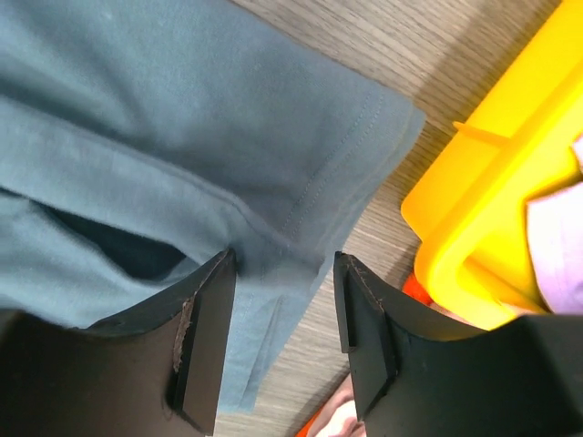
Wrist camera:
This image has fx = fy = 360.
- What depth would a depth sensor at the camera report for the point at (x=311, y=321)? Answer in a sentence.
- The point at (x=311, y=321) appears at a camera distance of 21.2 centimeters.
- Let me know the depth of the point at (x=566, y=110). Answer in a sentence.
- Relative to the camera, the point at (x=566, y=110) sits at a depth of 11.2 centimeters.
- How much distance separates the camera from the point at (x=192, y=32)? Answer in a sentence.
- The depth at the point at (x=192, y=32) is 13.7 centimeters.
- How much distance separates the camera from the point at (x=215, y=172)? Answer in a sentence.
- The point at (x=215, y=172) appears at a camera distance of 15.9 centimeters.
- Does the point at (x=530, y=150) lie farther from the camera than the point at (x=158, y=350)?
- yes
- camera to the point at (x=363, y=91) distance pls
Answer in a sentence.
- The point at (x=363, y=91) is at a depth of 15.6 centimeters.
